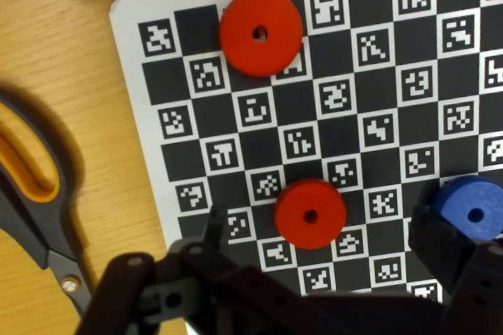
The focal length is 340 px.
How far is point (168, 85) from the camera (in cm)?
16.7
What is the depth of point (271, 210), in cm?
18.4
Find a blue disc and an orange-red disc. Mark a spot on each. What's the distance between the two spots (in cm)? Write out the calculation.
Blue disc: at (478, 200), depth ≈ 17.2 cm
Orange-red disc: at (294, 207), depth ≈ 17.1 cm
Gap in the image plane ≈ 9.3 cm
Depth gap = 17.2 - 17.1 = 0.1 cm
Straight-line distance = sqrt(gap in the image plane^2 + depth gap^2) = sqrt(9.3^2 + 0.1^2) = 9.3 cm
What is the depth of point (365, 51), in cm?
16.3
